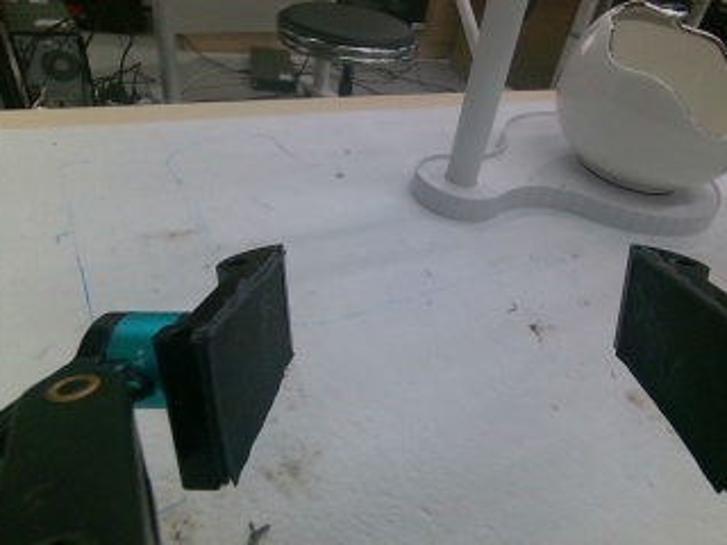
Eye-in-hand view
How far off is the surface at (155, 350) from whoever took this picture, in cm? 7.2 cm
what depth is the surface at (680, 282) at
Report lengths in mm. 82 mm
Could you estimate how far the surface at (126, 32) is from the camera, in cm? 227.9 cm
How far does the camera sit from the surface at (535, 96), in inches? 19.8 in
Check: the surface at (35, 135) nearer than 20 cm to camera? no
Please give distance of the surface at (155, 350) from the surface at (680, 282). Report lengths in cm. 8.6 cm
